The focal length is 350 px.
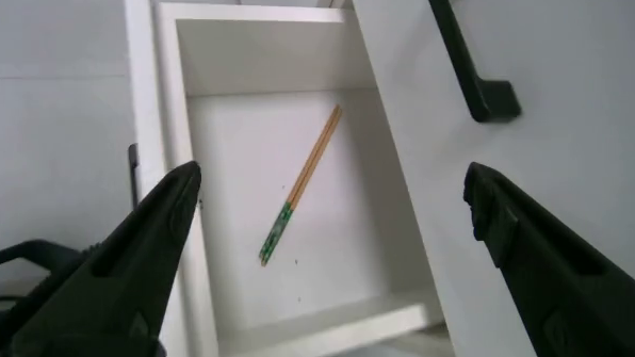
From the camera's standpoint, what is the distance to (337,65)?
44.4 cm

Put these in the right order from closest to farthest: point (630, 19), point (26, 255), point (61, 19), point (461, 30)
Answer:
1. point (630, 19)
2. point (461, 30)
3. point (26, 255)
4. point (61, 19)

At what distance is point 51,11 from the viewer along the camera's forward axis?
842 millimetres

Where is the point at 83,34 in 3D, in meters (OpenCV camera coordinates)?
(-0.573, -0.352, 0.837)

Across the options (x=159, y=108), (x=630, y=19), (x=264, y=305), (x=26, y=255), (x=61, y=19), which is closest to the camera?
(x=630, y=19)

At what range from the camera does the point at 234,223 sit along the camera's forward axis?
416mm

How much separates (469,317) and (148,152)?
265 mm

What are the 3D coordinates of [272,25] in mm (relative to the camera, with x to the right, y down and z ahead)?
(-47, -157, 357)

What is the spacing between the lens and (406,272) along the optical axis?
1.485 feet

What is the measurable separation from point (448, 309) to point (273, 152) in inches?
11.20

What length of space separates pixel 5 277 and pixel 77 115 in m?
0.40

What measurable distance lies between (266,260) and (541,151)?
0.32 meters

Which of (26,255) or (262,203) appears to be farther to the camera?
(26,255)

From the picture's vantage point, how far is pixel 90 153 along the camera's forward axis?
2.553ft

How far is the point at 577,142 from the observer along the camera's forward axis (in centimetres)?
15.7

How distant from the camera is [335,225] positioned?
1.471 ft

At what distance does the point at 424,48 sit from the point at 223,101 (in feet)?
0.95

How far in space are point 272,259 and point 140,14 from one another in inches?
11.22

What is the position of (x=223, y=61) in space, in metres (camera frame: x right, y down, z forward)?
(-0.108, -0.133, 0.393)

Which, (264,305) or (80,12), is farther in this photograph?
(80,12)

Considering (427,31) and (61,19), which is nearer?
(427,31)

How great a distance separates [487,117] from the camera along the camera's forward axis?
0.19 m

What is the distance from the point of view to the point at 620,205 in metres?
0.14
